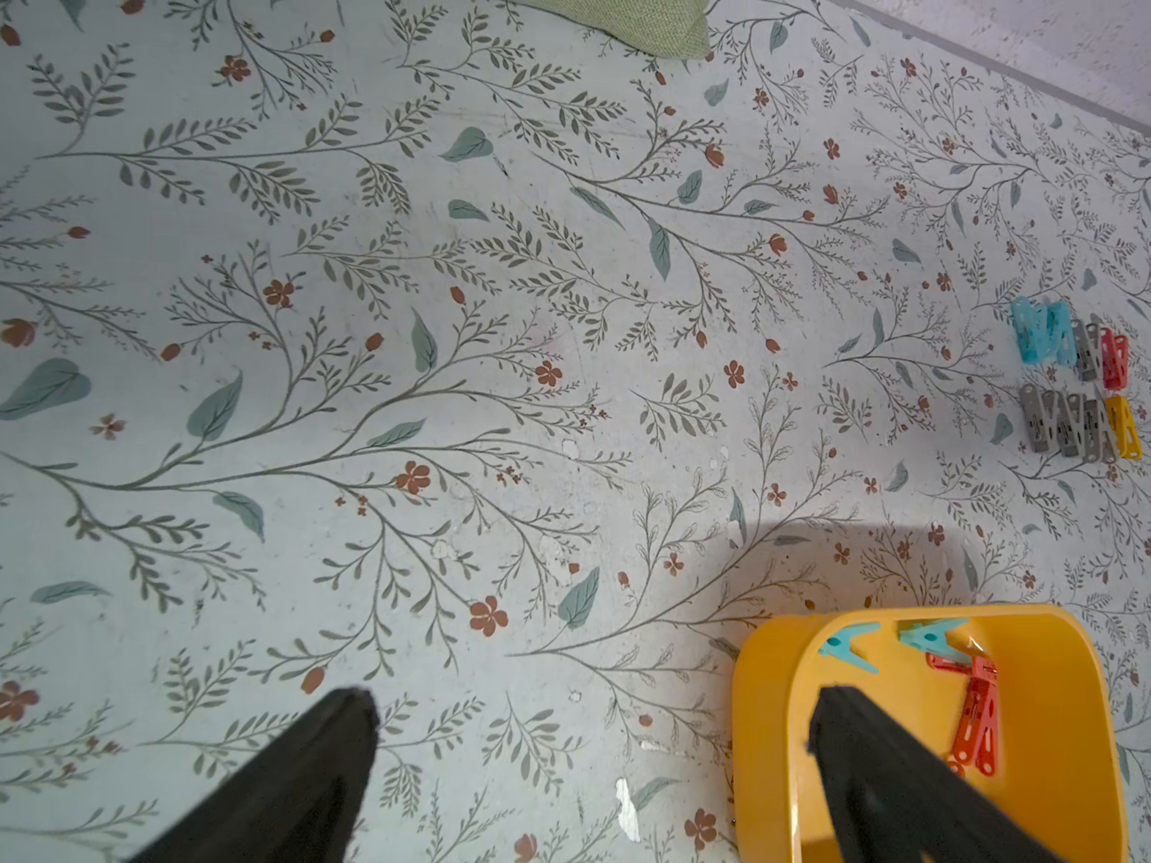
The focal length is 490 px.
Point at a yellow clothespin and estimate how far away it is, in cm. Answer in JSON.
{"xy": [1117, 407], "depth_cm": 49.1}
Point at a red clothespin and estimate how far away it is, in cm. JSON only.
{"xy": [1112, 343], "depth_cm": 51.2}
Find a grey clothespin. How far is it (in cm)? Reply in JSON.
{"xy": [1034, 413], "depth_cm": 44.6}
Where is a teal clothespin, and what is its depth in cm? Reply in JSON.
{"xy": [843, 651], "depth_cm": 31.6}
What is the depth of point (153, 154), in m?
0.237
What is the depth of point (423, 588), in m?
0.249
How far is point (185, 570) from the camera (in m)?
0.217
